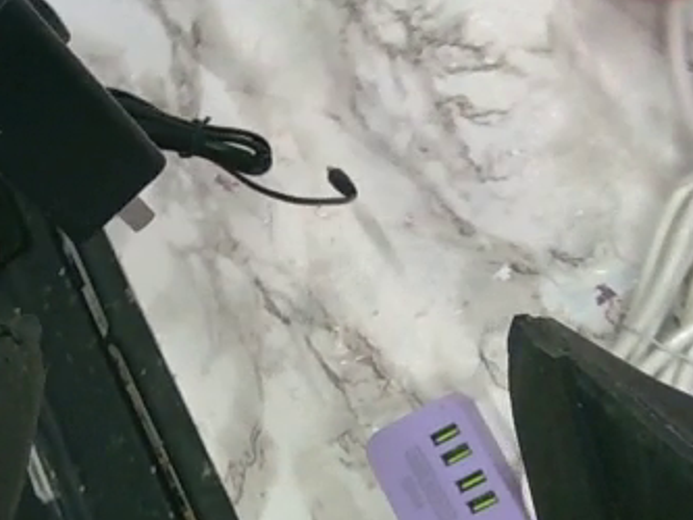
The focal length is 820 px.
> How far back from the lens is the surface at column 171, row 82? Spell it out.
Forty-five centimetres.
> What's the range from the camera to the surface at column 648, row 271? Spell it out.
Thirty-five centimetres.
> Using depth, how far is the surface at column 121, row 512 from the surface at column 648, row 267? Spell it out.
Twenty-nine centimetres.
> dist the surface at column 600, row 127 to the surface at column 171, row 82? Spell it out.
Twenty-three centimetres.
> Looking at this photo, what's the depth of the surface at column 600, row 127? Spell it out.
Thirty-eight centimetres.
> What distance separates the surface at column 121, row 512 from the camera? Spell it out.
Forty-three centimetres.
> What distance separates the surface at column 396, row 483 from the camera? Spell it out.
Thirty-six centimetres.
